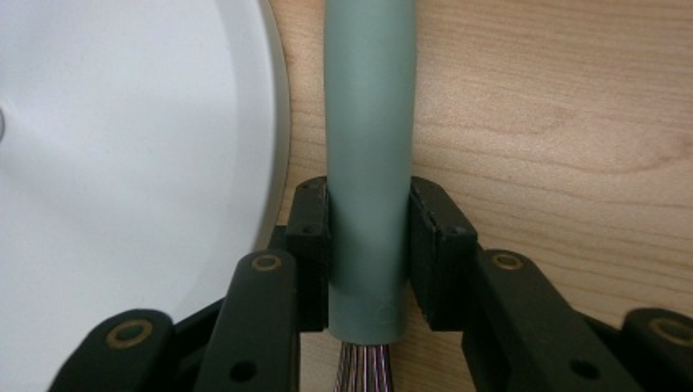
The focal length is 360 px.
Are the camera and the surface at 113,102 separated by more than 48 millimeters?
yes

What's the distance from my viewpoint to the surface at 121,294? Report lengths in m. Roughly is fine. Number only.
0.12

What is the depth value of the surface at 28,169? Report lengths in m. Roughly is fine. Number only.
0.12

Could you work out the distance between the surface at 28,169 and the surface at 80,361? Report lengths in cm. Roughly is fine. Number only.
10

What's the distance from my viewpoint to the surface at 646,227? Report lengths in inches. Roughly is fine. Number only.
4

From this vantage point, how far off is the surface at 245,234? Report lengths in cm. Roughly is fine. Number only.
11

